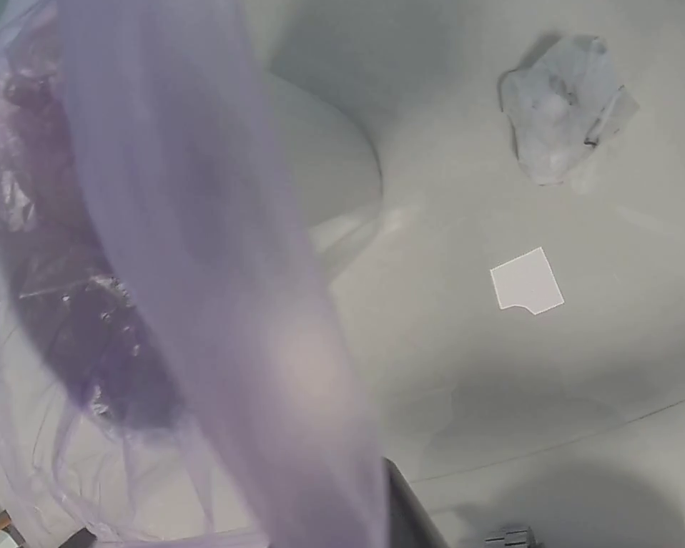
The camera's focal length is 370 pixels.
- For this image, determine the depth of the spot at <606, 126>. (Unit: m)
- I'd estimate 0.189 metres.
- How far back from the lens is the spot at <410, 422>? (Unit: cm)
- Around 39.7 centimetres.
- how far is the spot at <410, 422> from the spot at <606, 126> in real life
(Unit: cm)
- 34.4 centimetres or so.
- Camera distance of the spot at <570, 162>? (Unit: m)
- About 0.226 metres from the camera.
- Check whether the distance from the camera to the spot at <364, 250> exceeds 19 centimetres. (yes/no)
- Yes
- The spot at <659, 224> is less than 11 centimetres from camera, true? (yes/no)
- No
